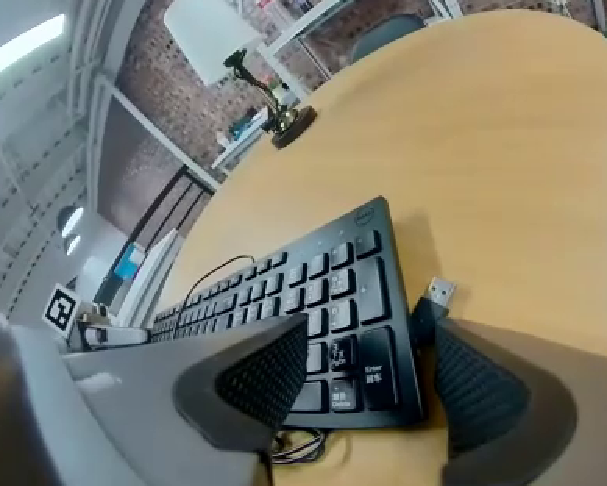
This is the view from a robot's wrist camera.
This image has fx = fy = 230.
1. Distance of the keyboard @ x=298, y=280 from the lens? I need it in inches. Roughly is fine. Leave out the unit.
6
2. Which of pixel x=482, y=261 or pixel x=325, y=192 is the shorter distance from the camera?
pixel x=482, y=261
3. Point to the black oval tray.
not in frame
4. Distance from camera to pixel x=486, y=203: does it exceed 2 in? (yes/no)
yes
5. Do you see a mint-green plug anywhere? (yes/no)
no
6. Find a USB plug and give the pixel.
x=439, y=294
